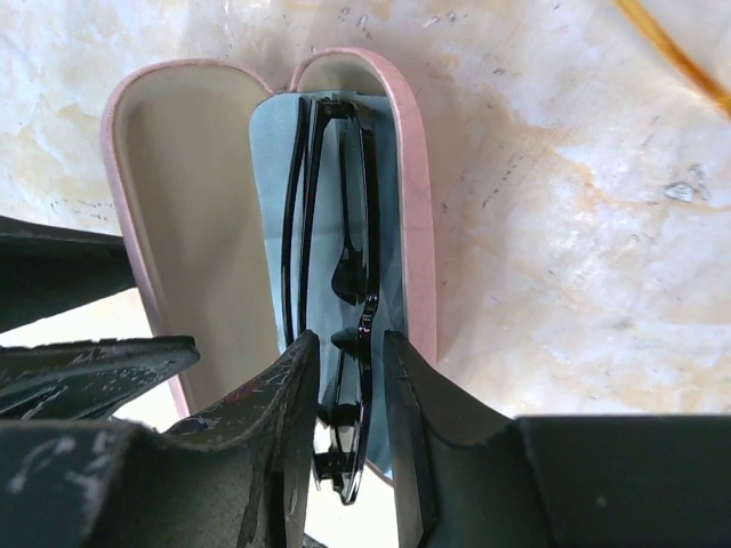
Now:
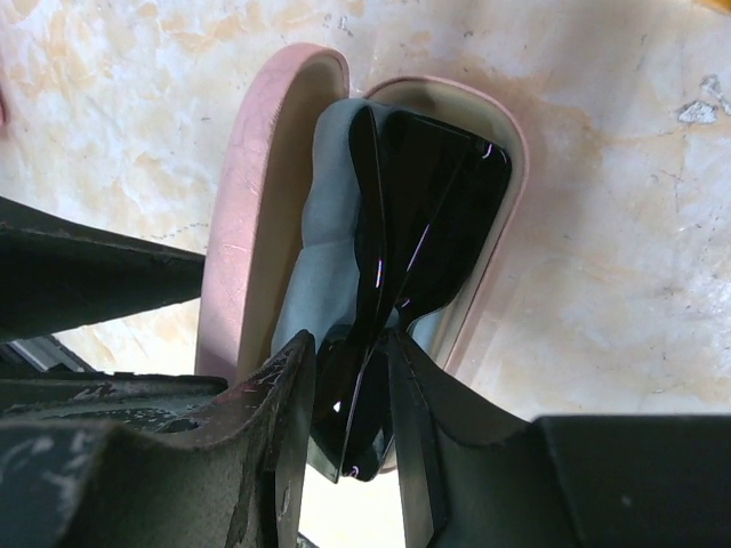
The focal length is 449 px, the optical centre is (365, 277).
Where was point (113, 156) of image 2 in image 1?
[23, 99]
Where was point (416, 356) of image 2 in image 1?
on the gripper
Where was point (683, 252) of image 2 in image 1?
[642, 298]
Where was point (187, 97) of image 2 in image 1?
[144, 53]
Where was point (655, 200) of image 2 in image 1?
[631, 254]
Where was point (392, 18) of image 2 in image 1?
[420, 33]
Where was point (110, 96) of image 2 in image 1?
[17, 21]
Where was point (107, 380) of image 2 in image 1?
moved
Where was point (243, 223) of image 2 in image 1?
moved
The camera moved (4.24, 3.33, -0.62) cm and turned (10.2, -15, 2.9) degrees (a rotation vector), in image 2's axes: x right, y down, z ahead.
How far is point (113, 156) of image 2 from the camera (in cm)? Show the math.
Same point in image 1: (23, 99)
Lens distortion: small
Without the rotation = (23, 99) rotated by (-10.2, 15, -2.9) degrees = (186, 216)
Parallax in x = 186 − 113 = 73 px
Pixels from centre = 186 − 365 = -179 px
Depth = (focal length × move right − pixels from centre × move ahead) / parallax = (449 × 4.24 − (-179) × (-0.62)) / 73 = (1903.76 − 110.98) / 73 = 1792.78 / 73 = 24.6 cm
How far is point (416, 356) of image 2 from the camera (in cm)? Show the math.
Same point in image 1: it moves with the camera, so can't triangulate
Depth ≈ 11.6 cm
